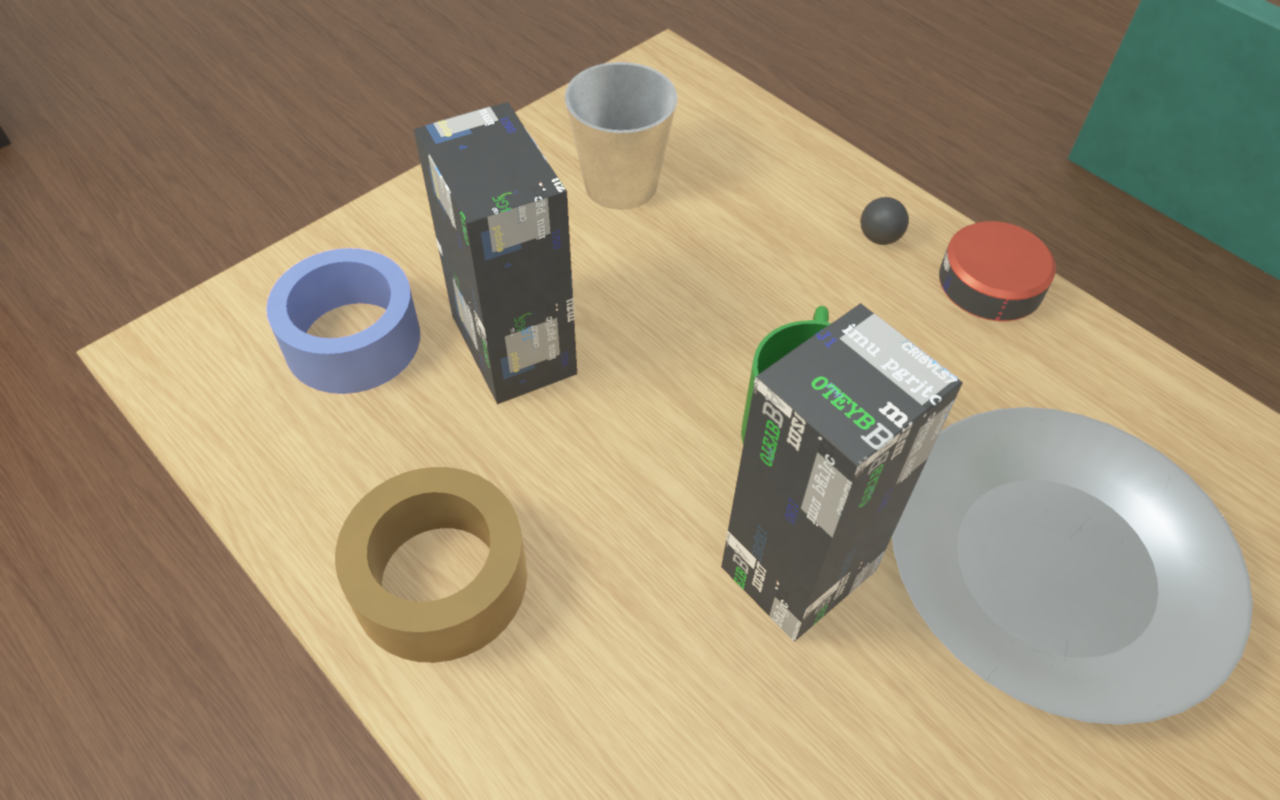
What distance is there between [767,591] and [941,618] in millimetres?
111

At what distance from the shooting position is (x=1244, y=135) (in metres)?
1.60

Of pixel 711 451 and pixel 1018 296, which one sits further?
pixel 1018 296

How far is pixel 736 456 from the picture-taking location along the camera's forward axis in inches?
28.20

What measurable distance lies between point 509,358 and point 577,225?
0.639ft

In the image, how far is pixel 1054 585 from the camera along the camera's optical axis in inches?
25.82

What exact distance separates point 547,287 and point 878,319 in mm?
241

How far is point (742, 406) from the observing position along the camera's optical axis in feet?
2.44

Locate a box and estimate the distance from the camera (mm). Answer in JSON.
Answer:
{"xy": [831, 465], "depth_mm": 482}

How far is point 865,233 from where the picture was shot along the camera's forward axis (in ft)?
2.73

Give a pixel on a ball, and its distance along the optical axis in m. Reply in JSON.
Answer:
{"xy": [884, 220], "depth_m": 0.814}

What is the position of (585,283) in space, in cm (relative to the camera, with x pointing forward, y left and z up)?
(81.3, 4.5, 9.5)

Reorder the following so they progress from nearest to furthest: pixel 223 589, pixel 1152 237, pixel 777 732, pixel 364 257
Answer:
1. pixel 777 732
2. pixel 364 257
3. pixel 223 589
4. pixel 1152 237

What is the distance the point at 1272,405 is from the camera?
1.54 meters

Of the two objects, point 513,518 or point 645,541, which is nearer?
point 513,518

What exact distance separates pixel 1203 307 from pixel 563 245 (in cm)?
141.3

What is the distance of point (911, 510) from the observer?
0.67 metres

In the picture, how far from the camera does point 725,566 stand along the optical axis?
656mm

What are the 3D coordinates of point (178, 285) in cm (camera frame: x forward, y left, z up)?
(164.5, 76.3, 18.9)
